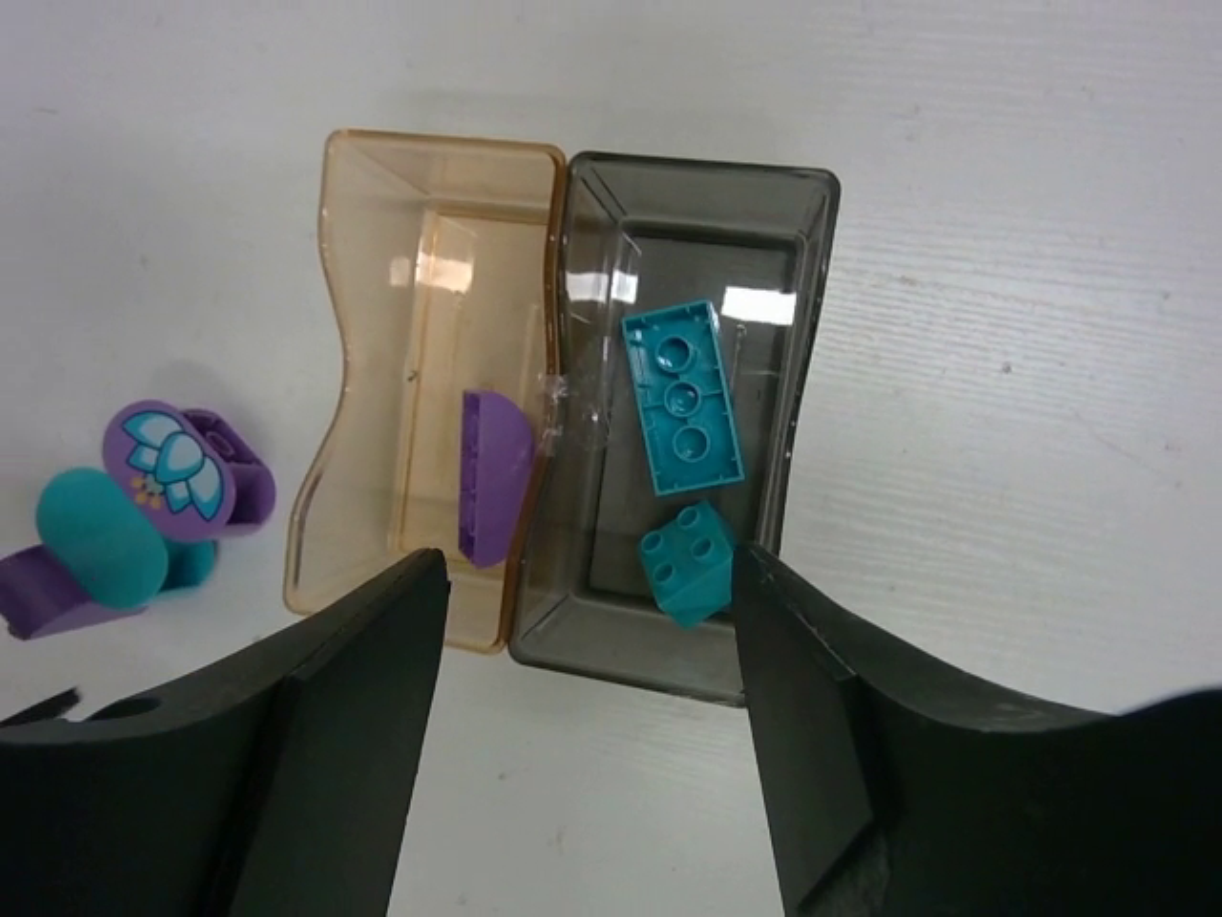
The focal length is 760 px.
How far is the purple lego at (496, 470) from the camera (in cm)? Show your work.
True span ≈ 6.0 cm
Opposite edges: (493, 565), (500, 395)
Span in the image = √((500 − 493)² + (565 − 395)²) = 170 px
Distance = focal length × true span ÷ span in the image = 760 × 6.0 ÷ 170 = 26.8 cm
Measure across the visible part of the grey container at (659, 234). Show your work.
True span ≈ 15.8 cm
Opposite edges: (639, 684), (706, 163)
Span in the image = √((706 − 639)² + (684 − 163)²) = 525 px
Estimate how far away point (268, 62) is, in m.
0.308
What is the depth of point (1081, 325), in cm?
26.1
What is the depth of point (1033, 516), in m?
0.269
